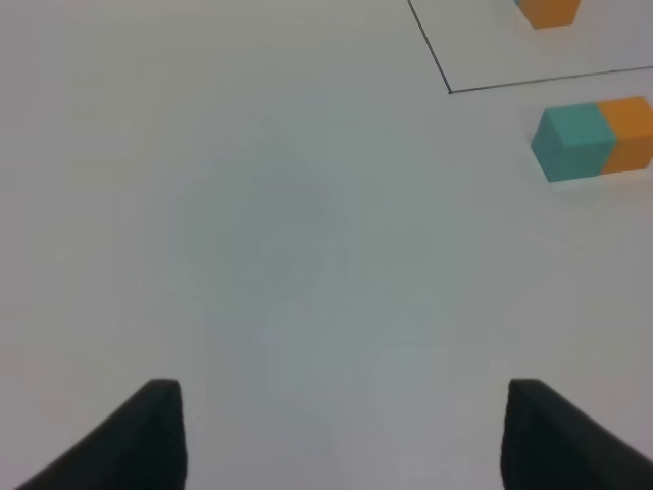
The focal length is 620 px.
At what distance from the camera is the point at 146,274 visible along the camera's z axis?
416mm

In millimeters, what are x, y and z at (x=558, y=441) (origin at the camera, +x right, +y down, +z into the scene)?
(35, 30, 98)

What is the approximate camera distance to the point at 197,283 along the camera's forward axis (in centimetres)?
41.2

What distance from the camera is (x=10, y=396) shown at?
359 millimetres

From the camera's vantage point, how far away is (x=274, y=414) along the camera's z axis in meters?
0.36

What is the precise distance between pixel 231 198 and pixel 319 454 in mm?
202

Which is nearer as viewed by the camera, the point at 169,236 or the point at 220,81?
the point at 169,236

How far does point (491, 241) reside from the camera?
0.44 m

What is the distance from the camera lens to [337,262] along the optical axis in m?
0.42

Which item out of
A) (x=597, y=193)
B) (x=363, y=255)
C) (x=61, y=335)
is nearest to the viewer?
(x=61, y=335)

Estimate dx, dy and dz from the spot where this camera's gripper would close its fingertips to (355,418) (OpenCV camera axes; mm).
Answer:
(10, 67, 232)

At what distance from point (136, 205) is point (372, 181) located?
176 mm

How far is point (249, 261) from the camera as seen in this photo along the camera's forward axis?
0.42m

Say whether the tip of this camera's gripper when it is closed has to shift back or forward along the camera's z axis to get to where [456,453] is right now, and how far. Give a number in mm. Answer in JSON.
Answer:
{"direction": "forward", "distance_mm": 221}

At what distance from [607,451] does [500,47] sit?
0.55m

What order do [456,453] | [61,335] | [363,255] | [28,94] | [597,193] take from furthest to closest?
[28,94] > [597,193] > [363,255] > [61,335] > [456,453]

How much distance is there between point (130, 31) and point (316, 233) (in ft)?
0.97

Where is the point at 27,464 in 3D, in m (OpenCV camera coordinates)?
(-0.163, 0.116, 0.334)

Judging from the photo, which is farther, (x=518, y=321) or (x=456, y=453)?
(x=518, y=321)

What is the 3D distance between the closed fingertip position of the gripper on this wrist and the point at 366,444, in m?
0.24

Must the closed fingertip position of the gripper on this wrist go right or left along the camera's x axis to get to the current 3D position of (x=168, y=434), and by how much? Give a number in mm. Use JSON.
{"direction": "left", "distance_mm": 32}

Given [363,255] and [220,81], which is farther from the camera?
[220,81]

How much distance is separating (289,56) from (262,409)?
1.109 feet

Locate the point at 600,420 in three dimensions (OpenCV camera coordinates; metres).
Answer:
(0.154, 0.098, 0.359)

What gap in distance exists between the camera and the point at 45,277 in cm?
41.2

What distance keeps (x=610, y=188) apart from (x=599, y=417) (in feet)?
0.63

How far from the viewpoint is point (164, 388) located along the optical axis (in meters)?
0.12
